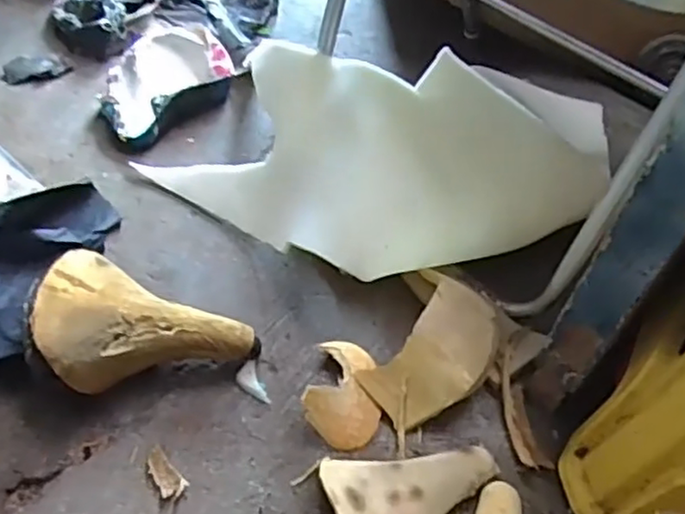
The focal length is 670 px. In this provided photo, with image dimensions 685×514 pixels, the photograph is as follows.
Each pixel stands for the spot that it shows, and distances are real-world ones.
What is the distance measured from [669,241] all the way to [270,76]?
566 mm

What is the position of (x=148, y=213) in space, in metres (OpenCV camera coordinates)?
(-0.257, -0.058, 0.883)

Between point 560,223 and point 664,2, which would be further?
point 560,223

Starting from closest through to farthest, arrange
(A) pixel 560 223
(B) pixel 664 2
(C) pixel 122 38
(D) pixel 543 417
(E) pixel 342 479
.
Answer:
(B) pixel 664 2 < (E) pixel 342 479 < (D) pixel 543 417 < (A) pixel 560 223 < (C) pixel 122 38

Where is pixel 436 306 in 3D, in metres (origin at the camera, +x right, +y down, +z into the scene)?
(0.104, 0.054, 0.731)

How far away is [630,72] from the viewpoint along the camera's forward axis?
93.1 cm

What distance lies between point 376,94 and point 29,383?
49.8cm

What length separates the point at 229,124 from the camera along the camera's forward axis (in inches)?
39.05

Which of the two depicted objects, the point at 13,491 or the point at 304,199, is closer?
the point at 13,491

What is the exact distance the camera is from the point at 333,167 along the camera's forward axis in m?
0.779

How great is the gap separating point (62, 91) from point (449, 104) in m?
0.625

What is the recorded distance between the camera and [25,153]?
0.941 metres

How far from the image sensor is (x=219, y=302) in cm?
80.8

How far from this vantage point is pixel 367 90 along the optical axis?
780 mm

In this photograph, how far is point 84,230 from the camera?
33.52 inches

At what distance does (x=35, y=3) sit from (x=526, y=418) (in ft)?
3.568

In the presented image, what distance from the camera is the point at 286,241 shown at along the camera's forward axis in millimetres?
786

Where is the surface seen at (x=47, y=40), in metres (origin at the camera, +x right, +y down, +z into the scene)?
(-0.487, -0.358, 1.098)

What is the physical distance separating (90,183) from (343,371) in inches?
17.07

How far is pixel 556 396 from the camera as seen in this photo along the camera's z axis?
71.0 centimetres

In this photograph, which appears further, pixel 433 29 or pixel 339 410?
pixel 433 29

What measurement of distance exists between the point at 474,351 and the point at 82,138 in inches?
25.07

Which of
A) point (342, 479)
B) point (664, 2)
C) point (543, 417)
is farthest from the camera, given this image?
point (543, 417)
